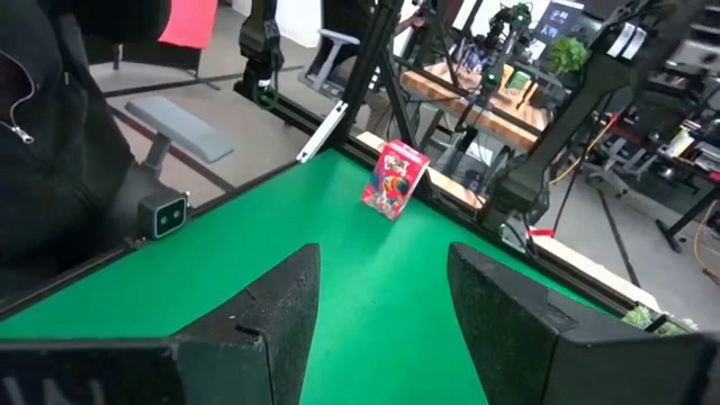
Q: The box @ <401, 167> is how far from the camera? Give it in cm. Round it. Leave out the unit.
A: 62
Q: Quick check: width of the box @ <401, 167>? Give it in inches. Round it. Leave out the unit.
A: 3
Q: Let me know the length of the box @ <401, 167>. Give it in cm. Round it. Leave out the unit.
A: 13
